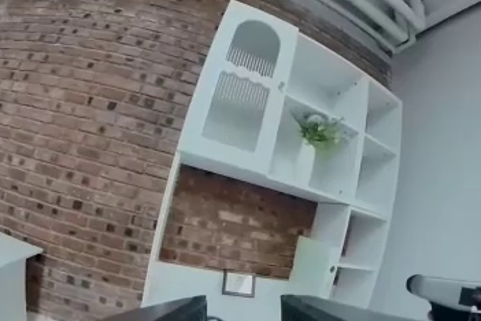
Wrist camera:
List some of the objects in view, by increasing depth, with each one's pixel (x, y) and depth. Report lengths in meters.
white cabinet: [261, 77]; 0.692 m
green potted plant: [319, 133]; 0.774 m
white vase: [304, 162]; 0.828 m
small picture frame: [236, 284]; 0.895 m

